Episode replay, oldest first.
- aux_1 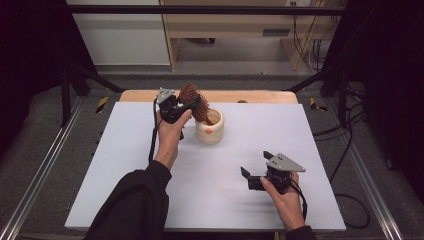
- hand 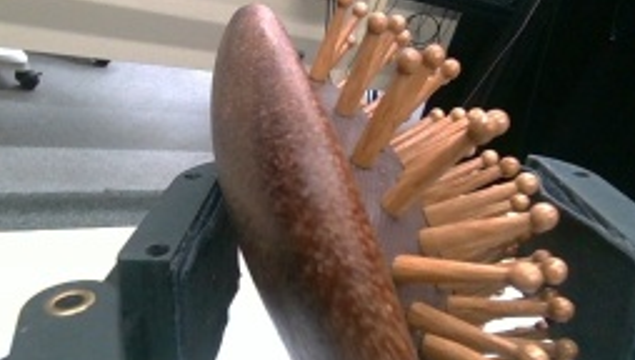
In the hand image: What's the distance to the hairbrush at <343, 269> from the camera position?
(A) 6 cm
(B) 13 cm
A
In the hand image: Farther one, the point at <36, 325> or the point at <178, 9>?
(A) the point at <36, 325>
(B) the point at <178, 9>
B
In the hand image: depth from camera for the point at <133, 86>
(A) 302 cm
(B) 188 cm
B
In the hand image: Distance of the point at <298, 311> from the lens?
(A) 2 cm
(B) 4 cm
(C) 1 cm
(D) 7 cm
D
